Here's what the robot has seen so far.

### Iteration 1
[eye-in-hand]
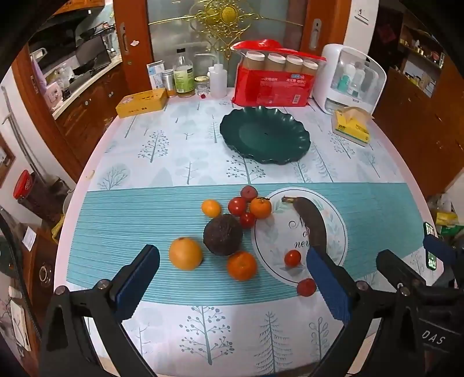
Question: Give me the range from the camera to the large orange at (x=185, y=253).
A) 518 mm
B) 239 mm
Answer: B

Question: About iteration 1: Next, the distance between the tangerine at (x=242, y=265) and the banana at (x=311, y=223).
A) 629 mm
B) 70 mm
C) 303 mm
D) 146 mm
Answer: D

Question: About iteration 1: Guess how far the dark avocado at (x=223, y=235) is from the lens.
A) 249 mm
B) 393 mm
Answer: A


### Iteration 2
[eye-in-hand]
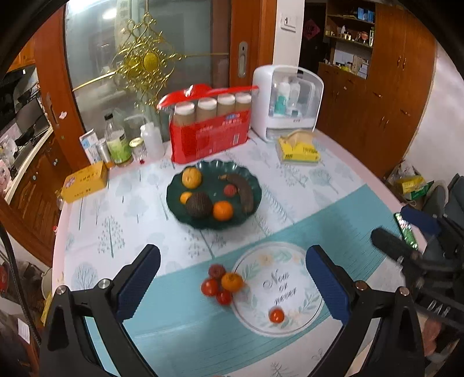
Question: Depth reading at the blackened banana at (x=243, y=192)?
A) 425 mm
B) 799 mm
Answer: A

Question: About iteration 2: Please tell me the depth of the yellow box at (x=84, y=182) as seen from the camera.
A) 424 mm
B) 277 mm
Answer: A


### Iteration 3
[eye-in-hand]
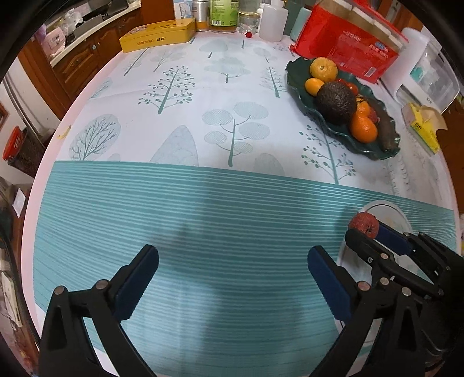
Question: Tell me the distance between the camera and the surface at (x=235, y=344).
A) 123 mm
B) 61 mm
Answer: A

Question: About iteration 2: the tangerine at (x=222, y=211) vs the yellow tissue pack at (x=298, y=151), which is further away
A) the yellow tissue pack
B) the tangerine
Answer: A

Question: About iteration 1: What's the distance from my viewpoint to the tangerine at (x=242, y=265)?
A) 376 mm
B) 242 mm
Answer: B

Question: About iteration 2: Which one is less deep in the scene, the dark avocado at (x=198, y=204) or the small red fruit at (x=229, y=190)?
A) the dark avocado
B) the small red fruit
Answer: A

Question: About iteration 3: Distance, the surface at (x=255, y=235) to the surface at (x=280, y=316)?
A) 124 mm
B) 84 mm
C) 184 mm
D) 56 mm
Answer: B

